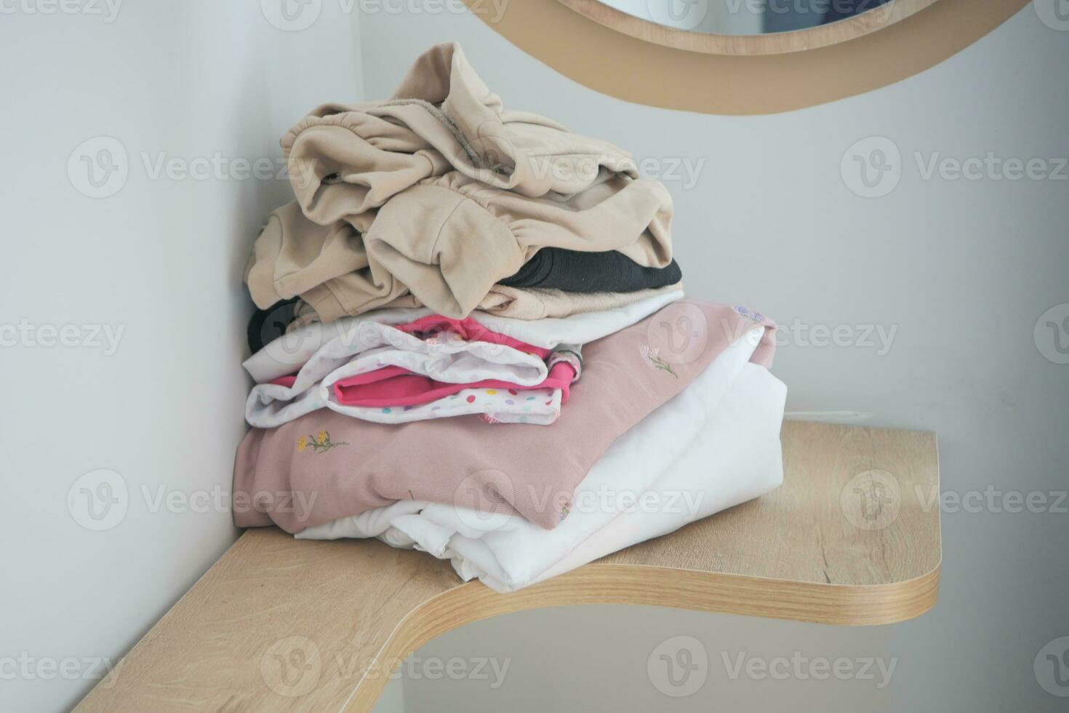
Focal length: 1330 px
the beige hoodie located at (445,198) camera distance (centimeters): 88.4
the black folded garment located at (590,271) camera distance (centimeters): 92.8
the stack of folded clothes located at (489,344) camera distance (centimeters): 87.8
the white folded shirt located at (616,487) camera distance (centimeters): 88.4
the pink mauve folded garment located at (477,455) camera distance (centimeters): 85.9
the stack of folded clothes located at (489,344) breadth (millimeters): 375
